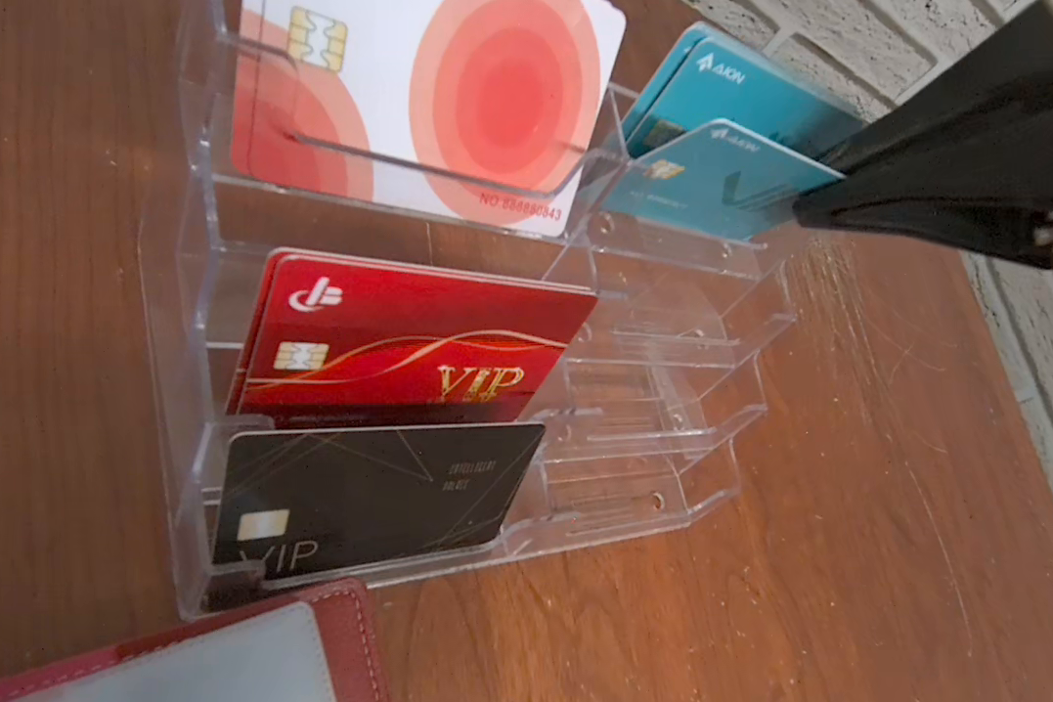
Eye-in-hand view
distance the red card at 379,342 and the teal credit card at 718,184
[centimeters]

11.1 centimeters

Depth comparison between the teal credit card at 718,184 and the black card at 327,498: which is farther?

The teal credit card

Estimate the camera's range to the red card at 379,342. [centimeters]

15.5 centimeters

